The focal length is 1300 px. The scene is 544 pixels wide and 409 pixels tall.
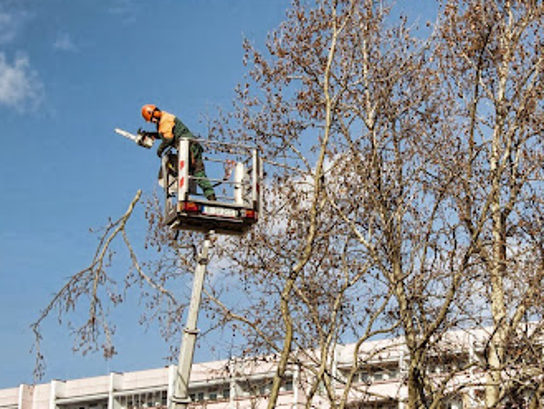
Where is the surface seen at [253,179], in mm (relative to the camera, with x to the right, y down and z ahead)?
(-200, -275, 14458)

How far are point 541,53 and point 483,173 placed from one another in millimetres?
2897

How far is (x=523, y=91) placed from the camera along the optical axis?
83.3ft

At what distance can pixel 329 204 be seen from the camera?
22506mm

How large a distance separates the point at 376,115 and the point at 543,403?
642cm

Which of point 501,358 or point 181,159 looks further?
point 501,358

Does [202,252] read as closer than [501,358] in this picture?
Yes

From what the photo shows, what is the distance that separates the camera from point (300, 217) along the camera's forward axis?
2418 centimetres

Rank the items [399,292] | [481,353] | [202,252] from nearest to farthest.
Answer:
1. [202,252]
2. [399,292]
3. [481,353]

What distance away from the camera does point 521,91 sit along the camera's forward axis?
83.4ft

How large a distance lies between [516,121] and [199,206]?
471 inches

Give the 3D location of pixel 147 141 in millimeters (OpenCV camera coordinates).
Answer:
(-1394, -711, 14817)

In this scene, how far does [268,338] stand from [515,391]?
486 cm

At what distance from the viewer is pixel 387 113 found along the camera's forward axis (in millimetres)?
23022

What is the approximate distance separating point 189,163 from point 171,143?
1.81 feet

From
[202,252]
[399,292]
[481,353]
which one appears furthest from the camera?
[481,353]

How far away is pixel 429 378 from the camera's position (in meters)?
23.5

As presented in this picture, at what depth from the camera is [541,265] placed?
73.0ft

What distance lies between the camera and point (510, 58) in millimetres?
25772

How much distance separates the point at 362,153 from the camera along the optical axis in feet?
76.4

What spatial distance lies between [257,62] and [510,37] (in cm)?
516

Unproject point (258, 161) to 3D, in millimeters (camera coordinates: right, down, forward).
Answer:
(-148, -482, 14642)

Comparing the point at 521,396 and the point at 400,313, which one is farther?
the point at 521,396
